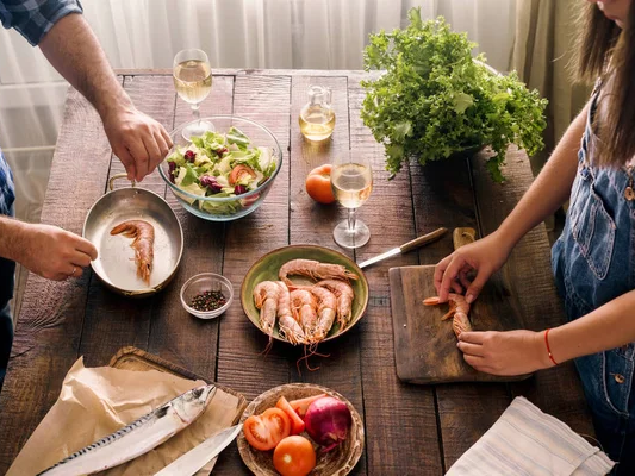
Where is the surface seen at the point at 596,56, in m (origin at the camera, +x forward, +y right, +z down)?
(1.51, 0.56, -0.37)

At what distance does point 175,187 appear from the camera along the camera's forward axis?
69.3 inches

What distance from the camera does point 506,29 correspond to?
9.98 feet

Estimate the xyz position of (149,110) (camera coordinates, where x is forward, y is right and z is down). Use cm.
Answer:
(210, -48, -36)

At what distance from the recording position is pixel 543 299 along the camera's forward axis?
1684 mm

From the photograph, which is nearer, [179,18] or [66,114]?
[66,114]

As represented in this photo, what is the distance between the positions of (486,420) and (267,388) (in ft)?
1.45

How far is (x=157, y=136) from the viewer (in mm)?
1814

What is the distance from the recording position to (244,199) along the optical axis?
1754 mm

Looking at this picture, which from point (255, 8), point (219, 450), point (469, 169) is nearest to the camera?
point (219, 450)

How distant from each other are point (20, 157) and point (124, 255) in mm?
1808

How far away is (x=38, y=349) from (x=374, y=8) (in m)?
2.01

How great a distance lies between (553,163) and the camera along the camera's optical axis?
169 cm

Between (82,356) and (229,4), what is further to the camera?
(229,4)

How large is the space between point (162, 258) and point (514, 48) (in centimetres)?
187

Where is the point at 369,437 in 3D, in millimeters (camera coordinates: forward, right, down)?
(1443, 102, 387)

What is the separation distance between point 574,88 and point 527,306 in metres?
1.62

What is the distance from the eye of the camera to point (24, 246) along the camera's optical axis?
1580 mm

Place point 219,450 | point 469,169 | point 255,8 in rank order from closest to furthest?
point 219,450, point 469,169, point 255,8

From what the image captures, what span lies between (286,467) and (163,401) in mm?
290

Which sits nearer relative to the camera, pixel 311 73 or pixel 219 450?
pixel 219 450

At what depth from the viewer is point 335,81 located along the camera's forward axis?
2.21 m

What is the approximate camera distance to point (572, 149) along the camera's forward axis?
166 cm
